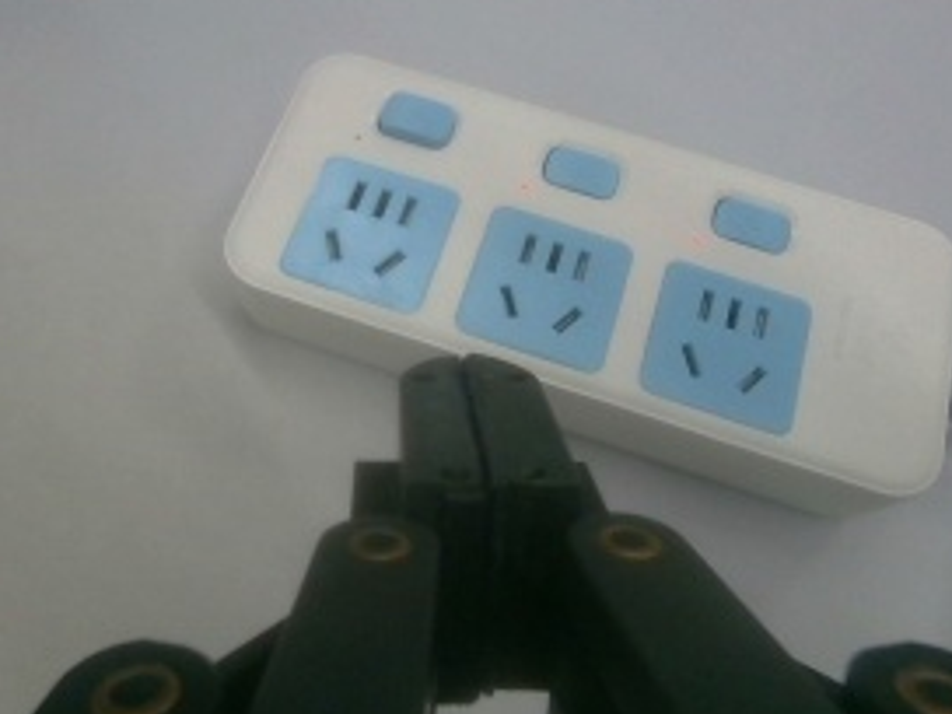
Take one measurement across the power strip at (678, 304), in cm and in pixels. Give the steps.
Real span ≈ 16.4 cm
Edge pixels: (262, 166), (946, 394)
Span in pixels = √((946 - 262)² + (394 - 166)²) = 721 px
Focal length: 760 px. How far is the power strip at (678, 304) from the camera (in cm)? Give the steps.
Distance from the camera = focal length × real span / span in pixels = 760 × 16.4 / 721 = 17.3 cm
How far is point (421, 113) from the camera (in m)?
0.186
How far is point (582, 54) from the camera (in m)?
0.232
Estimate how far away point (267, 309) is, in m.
0.183
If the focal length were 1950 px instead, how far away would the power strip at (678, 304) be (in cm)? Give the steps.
Distance from the camera = focal length × real span / span in pixels = 1950 × 16.4 / 721 = 44.4 cm
